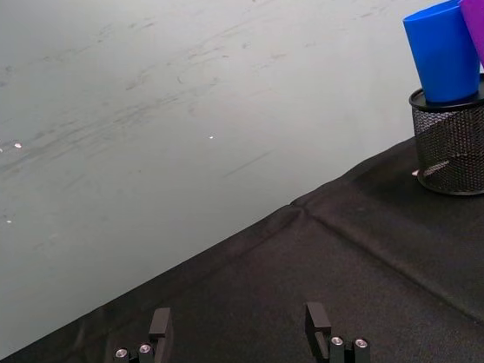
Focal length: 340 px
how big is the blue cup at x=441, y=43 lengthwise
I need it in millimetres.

Roughly 90 millimetres at its longest.

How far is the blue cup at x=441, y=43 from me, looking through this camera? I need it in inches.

I'd estimate 11.6 inches.

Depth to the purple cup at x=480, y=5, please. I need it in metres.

The camera is 0.266 metres from the purple cup at x=480, y=5.

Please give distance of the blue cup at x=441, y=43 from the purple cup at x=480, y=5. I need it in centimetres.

That's roughly 3.6 centimetres.

